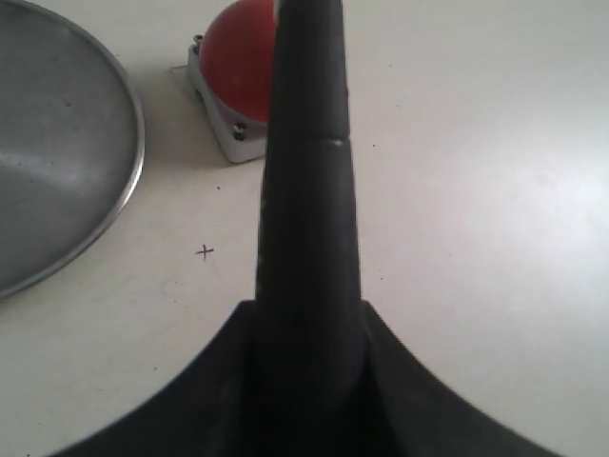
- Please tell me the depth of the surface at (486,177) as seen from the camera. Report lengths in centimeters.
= 35.5
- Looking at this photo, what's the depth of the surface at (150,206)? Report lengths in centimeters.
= 27.1
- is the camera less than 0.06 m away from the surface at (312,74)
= No
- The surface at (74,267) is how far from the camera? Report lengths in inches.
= 9.7
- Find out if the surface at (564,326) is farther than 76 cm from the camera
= No
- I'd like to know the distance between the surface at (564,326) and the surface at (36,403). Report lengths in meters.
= 0.311
